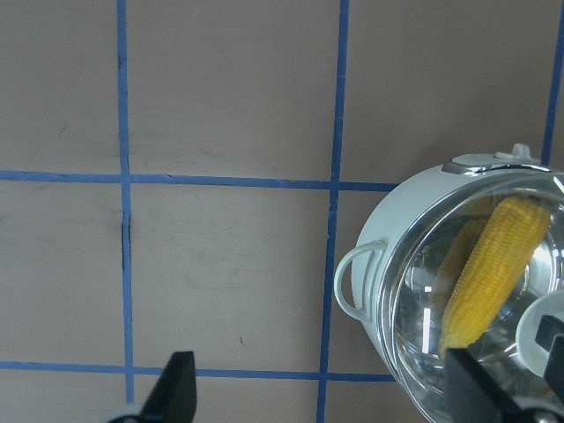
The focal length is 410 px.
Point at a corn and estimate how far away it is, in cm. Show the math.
Location: (517, 225)
Opposite edges: (441, 356), (532, 201)
Span in the image = √((532 - 441)² + (356 - 201)²) = 180 px
True span ≈ 17.9 cm
Distance from the camera = focal length · true span / span in the image = 410 · 17.9 / 180 = 40.8 cm
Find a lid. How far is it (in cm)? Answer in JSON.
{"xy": [432, 255], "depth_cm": 45.0}
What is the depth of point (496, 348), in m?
0.434
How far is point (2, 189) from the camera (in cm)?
46.8
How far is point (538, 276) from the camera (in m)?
0.442
